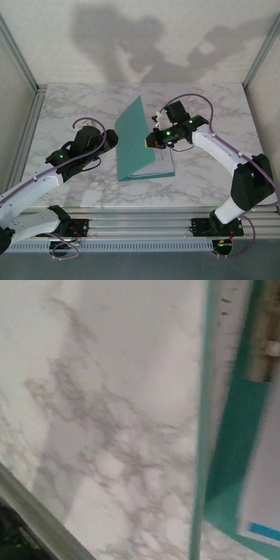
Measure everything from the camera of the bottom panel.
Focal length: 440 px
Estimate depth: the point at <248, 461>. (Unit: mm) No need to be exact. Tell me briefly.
Around 265 mm.
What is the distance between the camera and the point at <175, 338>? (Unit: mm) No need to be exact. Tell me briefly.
The depth is 308 mm.
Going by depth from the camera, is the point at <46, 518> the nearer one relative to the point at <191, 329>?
No
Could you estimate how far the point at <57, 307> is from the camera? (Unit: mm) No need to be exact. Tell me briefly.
Maybe 423 mm.
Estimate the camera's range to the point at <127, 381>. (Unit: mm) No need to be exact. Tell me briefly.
Looks like 352 mm.
